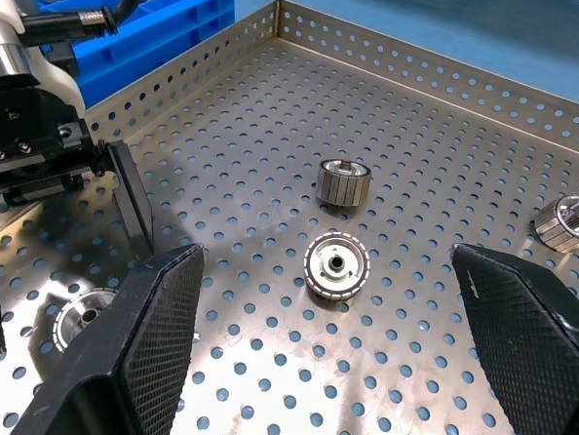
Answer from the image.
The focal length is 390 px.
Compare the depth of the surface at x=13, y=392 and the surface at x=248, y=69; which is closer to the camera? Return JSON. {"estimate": "surface at x=13, y=392"}
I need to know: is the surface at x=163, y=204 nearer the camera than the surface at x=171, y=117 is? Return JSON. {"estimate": true}
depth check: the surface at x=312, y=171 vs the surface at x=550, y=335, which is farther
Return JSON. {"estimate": "surface at x=312, y=171"}
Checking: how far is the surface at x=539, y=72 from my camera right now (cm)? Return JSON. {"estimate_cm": 40.3}
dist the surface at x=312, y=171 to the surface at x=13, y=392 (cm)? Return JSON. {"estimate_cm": 22.2}
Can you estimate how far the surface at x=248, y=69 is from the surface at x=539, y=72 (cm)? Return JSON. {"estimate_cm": 30.8}
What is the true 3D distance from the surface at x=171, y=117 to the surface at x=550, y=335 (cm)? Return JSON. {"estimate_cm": 30.6}
